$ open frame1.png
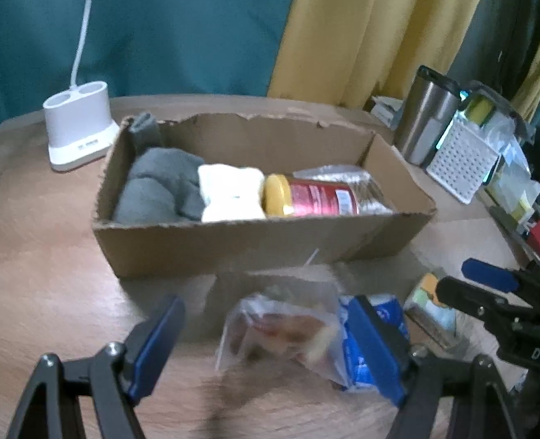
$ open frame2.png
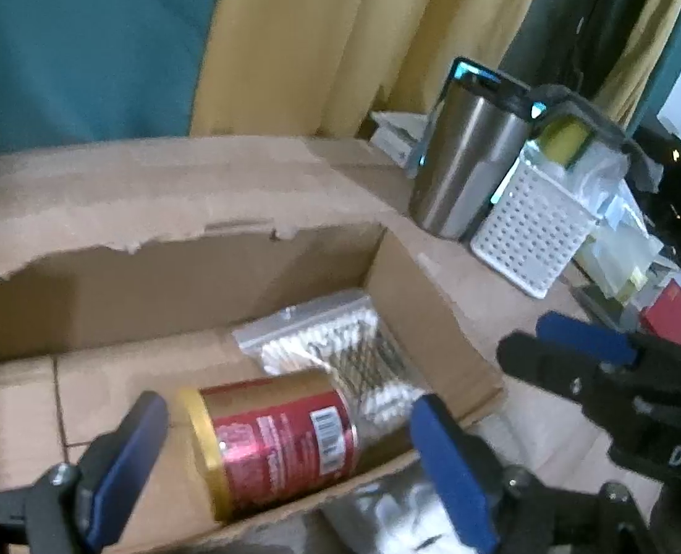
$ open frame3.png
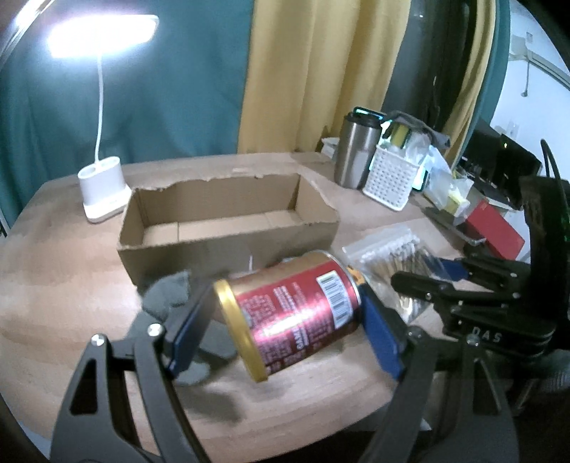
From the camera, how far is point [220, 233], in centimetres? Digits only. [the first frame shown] 13.4
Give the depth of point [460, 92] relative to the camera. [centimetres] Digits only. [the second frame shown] 29.8
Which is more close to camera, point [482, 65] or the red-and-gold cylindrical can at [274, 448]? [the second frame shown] red-and-gold cylindrical can at [274, 448]
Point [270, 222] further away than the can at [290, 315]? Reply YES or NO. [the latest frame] YES
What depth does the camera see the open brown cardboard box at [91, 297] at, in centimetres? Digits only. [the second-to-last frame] 14.8
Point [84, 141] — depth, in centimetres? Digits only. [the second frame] 31.7
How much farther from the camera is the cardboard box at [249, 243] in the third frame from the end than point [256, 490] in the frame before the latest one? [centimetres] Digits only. 3.6
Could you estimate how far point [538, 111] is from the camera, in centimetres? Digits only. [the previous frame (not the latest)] 32.2
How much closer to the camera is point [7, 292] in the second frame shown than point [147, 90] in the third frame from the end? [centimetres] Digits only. 26.8
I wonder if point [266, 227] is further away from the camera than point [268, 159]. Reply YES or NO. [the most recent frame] NO
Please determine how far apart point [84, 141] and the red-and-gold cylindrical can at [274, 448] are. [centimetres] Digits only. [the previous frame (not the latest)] 37.7
